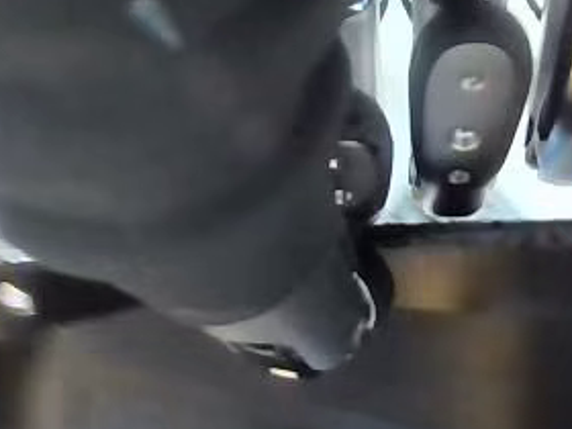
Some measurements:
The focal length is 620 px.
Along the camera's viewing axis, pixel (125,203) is 7.1 centimetres out.
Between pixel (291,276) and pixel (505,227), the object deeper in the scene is pixel (505,227).
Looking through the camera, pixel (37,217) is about 7.5 centimetres away.
